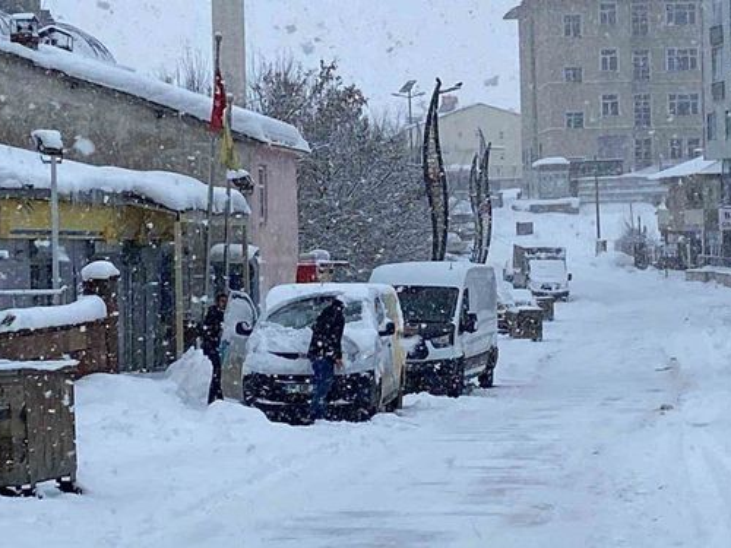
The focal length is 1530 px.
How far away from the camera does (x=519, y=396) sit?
83.6ft

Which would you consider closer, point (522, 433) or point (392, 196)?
point (522, 433)

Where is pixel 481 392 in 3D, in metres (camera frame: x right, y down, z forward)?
(2.06, 2.10, 27.06)

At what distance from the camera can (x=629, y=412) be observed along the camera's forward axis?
2113cm

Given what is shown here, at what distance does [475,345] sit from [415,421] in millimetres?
6935

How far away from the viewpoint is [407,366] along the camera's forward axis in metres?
24.7

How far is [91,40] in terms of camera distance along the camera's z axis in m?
40.5

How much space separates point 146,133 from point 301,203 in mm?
20695

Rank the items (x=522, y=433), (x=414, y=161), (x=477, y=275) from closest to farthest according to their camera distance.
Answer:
(x=522, y=433)
(x=477, y=275)
(x=414, y=161)

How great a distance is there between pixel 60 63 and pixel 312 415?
50.8ft

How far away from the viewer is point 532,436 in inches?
672

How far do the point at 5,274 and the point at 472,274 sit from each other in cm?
803

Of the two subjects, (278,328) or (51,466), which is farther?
(278,328)

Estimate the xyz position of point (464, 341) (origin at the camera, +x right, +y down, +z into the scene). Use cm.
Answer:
(164, 112, 2542)

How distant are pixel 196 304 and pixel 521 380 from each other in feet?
22.8

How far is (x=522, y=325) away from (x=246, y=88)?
2816 centimetres

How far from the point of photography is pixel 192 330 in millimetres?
28700

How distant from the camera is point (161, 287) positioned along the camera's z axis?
3172cm

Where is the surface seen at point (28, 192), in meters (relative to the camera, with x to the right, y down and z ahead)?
(-5.34, -1.30, 24.35)

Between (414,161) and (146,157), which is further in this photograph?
(414,161)

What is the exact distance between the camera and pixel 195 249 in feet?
109

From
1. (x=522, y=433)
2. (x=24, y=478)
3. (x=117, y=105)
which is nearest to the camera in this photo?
(x=24, y=478)

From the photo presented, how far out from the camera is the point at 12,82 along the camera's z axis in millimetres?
31456
